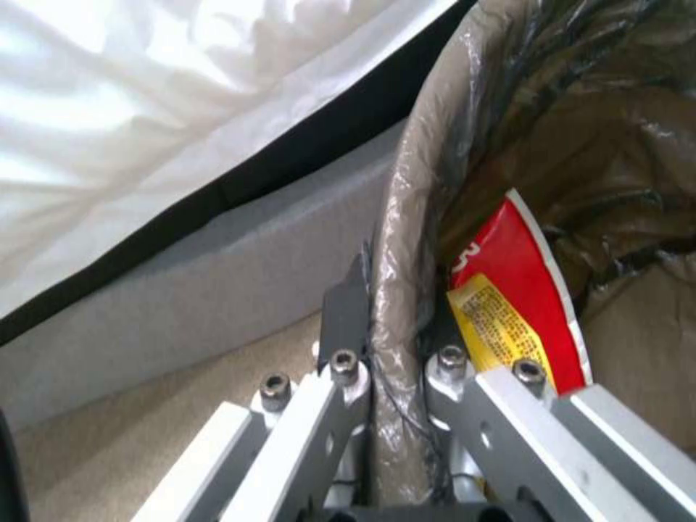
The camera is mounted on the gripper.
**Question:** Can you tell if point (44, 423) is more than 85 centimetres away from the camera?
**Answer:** nope

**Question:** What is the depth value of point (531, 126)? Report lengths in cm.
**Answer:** Estimated at 18.4 centimetres.

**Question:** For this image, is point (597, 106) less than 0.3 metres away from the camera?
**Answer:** yep

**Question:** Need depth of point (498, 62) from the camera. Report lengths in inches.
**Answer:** 5.3 inches, roughly.

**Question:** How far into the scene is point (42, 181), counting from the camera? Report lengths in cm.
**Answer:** Around 29.1 centimetres.

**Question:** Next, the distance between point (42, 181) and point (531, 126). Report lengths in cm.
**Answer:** About 36.4 centimetres, straight-line.

